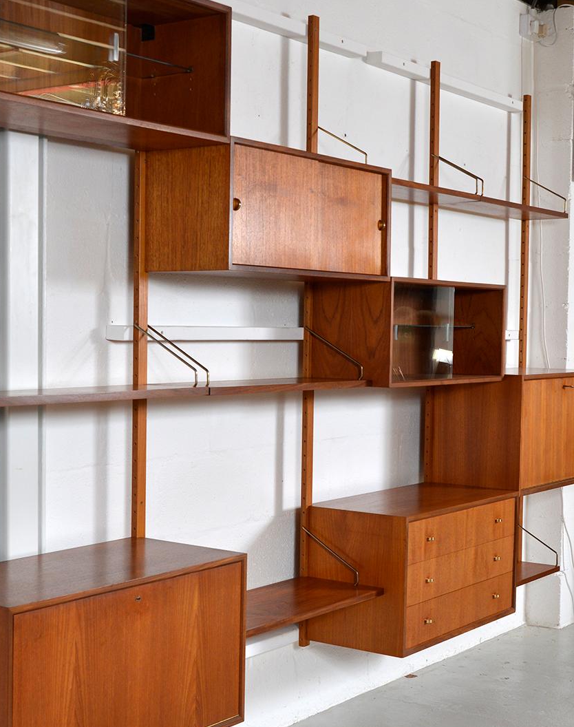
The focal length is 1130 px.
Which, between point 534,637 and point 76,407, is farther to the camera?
point 534,637

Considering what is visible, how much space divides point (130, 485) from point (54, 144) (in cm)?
110

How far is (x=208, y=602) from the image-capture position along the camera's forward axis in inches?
126

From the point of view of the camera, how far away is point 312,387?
3.85 metres

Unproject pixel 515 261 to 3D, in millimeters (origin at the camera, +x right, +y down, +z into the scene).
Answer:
(1174, -527, 5853)

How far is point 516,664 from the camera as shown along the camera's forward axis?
5204mm

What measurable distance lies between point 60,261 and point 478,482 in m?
2.44

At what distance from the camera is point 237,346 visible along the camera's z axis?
13.1 feet

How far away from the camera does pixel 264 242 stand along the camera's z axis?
3556 millimetres

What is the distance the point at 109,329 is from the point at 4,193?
0.59m

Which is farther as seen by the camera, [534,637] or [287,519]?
[534,637]

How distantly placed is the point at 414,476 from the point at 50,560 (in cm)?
233

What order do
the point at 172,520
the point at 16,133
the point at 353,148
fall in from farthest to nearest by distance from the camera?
the point at 353,148 → the point at 172,520 → the point at 16,133

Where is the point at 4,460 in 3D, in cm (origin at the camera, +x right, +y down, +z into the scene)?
(-79, 27, 311)

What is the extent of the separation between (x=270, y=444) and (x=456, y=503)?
82cm

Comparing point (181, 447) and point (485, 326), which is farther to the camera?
point (485, 326)

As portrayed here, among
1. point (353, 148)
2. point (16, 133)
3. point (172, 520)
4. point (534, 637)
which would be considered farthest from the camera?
point (534, 637)

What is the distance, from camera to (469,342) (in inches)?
199

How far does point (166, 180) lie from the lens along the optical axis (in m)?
3.50

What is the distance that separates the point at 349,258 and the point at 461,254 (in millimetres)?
1539

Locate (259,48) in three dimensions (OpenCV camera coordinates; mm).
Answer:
(-101, -1137, 4063)

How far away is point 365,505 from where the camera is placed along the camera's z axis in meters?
4.40

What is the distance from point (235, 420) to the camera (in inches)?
159
